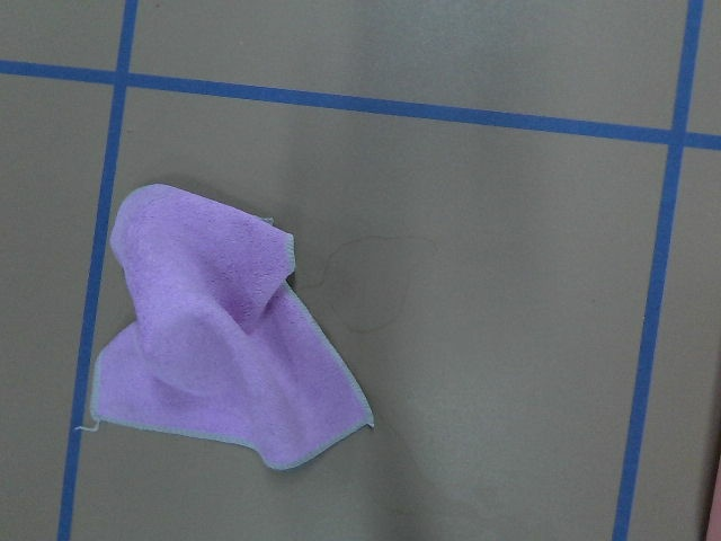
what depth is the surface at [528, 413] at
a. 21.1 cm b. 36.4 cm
b
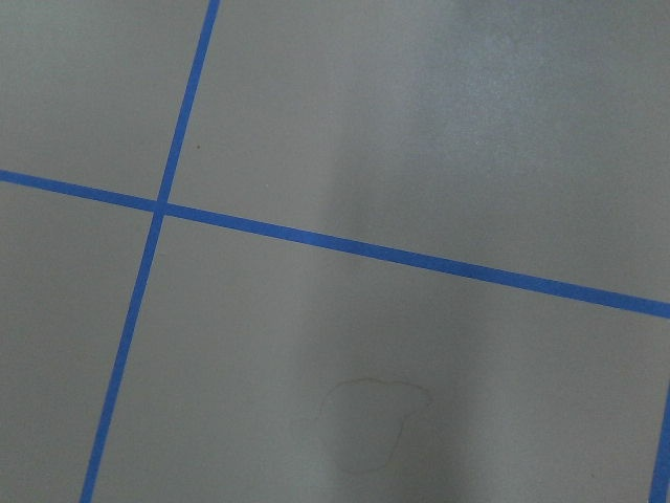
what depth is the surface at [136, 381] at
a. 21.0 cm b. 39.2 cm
b
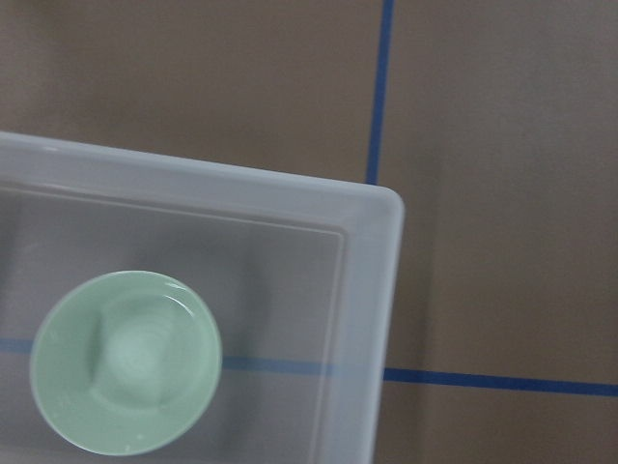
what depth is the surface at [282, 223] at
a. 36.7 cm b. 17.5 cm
a
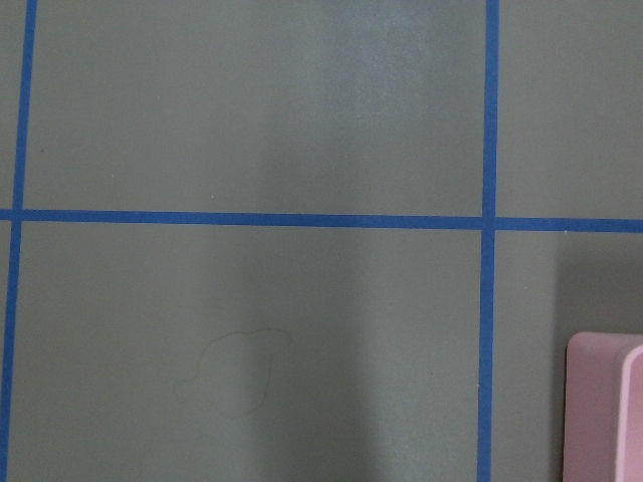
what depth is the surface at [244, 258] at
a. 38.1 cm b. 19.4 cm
a
